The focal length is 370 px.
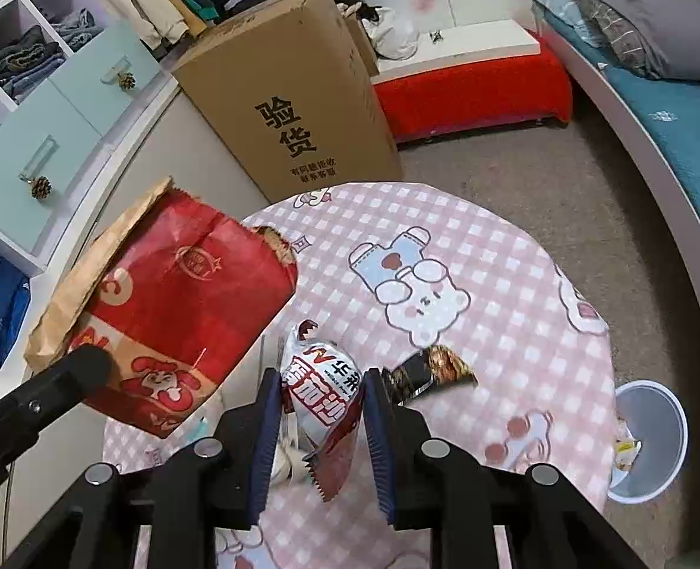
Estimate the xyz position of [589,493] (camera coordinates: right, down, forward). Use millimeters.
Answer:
(180, 151, 194)

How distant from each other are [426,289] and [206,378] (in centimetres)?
23.0

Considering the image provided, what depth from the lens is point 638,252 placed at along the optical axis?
0.91 metres

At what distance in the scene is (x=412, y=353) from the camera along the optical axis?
30.9 cm

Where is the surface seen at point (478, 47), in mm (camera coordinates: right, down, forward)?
(494, -879, 1102)

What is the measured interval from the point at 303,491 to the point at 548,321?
250 mm

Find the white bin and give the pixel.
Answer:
(668, 439)

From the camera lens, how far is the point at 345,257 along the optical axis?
0.39 meters

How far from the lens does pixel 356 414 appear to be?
0.386 feet

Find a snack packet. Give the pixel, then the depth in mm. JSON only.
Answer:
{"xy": [321, 392], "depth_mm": 115}

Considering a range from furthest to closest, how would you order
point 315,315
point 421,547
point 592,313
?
point 315,315 > point 592,313 > point 421,547

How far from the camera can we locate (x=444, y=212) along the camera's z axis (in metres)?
0.37

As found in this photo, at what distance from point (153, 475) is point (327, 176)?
1175 millimetres

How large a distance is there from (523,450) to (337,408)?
19.8 centimetres

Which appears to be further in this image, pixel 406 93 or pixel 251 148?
pixel 406 93

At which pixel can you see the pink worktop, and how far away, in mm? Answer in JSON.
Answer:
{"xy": [493, 255], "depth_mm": 325}

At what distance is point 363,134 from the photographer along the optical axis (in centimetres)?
104.3

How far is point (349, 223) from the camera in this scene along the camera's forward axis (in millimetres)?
412

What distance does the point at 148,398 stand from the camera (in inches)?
5.54
